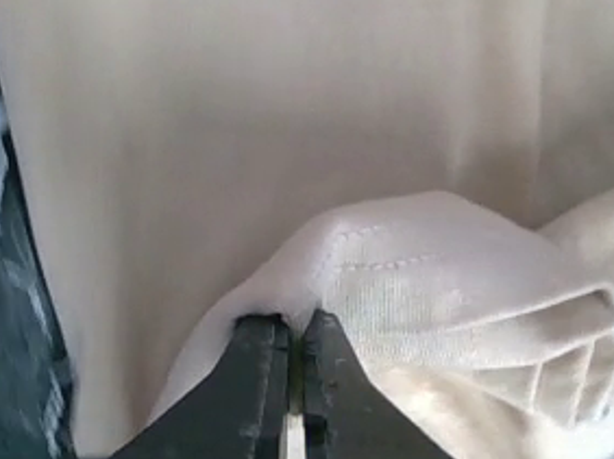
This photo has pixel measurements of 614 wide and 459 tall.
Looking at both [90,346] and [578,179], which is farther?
[578,179]

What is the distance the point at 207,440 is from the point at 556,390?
12.1cm

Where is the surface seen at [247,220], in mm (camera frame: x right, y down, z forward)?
(-14, -2, 202)

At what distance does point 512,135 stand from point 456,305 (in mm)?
72

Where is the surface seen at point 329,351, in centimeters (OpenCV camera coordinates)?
(0.3, 1.8, 12.6)

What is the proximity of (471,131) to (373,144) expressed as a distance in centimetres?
2.8

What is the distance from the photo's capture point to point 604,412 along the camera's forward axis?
0.201m

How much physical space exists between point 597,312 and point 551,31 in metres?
0.078

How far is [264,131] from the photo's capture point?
0.644 ft

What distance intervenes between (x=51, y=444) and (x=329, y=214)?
9.5 centimetres

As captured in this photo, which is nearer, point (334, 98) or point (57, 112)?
point (57, 112)

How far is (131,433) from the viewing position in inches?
3.53

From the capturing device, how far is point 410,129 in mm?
211

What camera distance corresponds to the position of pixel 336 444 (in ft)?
0.274

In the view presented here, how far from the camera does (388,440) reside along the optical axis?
0.291ft

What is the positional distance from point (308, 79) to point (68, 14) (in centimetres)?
5.5

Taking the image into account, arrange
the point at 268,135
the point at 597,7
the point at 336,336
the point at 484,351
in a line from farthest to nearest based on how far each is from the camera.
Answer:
the point at 597,7 > the point at 268,135 > the point at 484,351 > the point at 336,336

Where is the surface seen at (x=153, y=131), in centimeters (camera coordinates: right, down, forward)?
(-3.4, -2.2, 18.7)

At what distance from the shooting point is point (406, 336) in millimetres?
167

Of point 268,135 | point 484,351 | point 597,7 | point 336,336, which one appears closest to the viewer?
point 336,336

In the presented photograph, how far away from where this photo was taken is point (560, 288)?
174mm

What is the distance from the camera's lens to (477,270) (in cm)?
17.1
